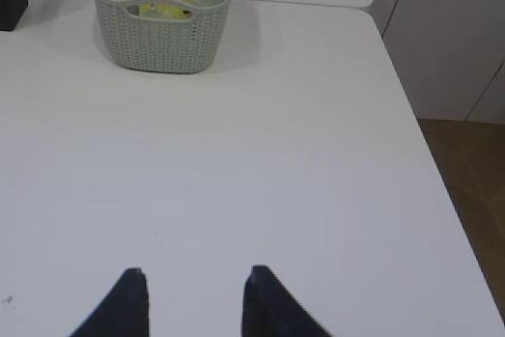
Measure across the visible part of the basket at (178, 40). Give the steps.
Actual span: about 13.8 cm
Opposite edges: (98, 20), (225, 20)
Span in pixels = 225 - 98 = 127 px
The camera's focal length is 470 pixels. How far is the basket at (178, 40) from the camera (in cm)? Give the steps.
Depth = focal length * actual span / span in pixels = 470 * 13.8 / 127 = 51.1 cm
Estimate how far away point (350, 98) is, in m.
0.553
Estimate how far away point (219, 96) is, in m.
0.541
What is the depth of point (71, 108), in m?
0.509
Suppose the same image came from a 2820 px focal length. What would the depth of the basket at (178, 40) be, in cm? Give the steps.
Depth = focal length * actual span / span in pixels = 2820 * 13.8 / 127 = 306.4 cm
